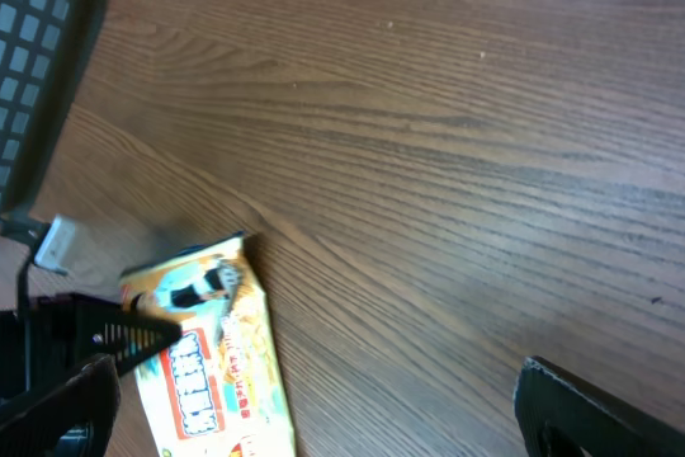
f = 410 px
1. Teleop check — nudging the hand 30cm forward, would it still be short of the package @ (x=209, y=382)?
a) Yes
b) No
b
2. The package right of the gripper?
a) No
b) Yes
a
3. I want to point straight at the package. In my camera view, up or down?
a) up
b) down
b
